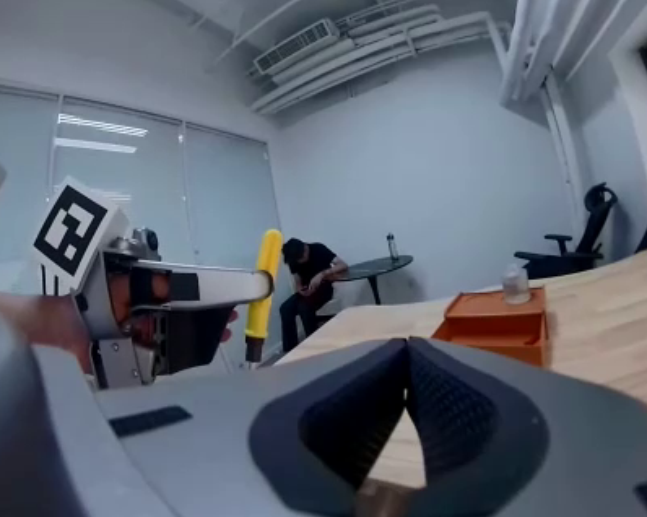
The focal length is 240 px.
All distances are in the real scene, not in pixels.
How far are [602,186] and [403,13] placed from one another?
87.86 inches

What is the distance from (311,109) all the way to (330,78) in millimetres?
599

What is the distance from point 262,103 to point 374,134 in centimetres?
136.5

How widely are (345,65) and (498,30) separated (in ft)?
5.085

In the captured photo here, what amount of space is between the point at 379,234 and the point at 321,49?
78.53 inches

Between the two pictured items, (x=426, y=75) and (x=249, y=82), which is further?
(x=249, y=82)

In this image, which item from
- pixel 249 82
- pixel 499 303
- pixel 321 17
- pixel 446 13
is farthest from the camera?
pixel 249 82

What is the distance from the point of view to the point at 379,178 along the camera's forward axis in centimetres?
241.1

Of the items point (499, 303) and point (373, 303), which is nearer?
point (499, 303)

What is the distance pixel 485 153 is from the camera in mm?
1785

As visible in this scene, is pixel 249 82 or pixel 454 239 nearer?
pixel 454 239

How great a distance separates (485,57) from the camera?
5.116ft

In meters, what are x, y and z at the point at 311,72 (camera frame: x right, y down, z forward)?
(-0.240, -1.856, 2.141)

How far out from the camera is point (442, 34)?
1.505 m

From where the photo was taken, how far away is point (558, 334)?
1.228ft

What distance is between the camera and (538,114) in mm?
1414

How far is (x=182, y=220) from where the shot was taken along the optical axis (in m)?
2.082

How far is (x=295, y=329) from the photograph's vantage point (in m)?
2.278

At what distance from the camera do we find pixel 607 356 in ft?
0.787

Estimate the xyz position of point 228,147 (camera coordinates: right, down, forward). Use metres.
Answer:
(-1.044, -1.108, 2.473)

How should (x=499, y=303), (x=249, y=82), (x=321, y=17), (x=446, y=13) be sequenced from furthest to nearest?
1. (x=249, y=82)
2. (x=321, y=17)
3. (x=446, y=13)
4. (x=499, y=303)

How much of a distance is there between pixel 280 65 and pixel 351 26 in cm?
82.7

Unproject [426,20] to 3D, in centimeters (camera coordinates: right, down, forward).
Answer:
(76.0, -212.1, 143.8)
